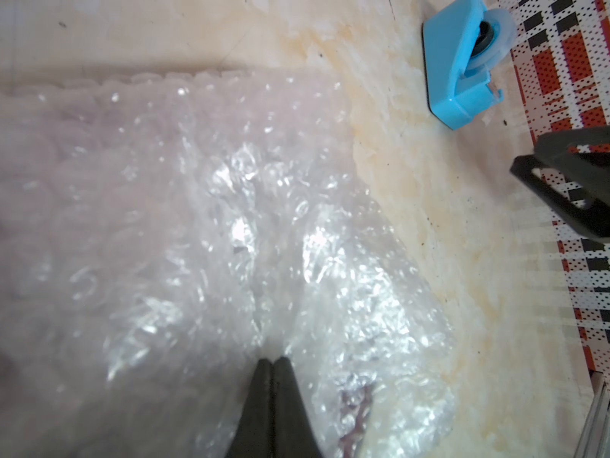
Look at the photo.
Q1. Is 57 cm more than the distance from the fingertips to the tape dispenser at x=459, y=68? True or false?
A1. true

